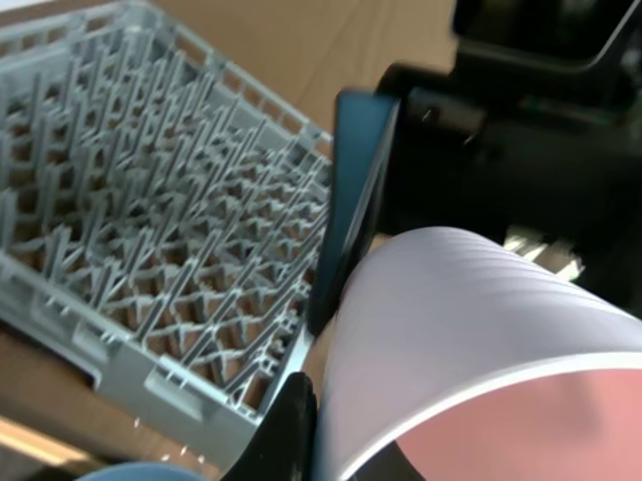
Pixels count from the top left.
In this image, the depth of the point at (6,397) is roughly 14 inches.
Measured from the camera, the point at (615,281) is 5 inches away.
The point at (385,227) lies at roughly 7 inches from the camera.
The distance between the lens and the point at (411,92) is 6 inches.
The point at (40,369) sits 15 inches from the camera.
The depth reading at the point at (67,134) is 21 inches.
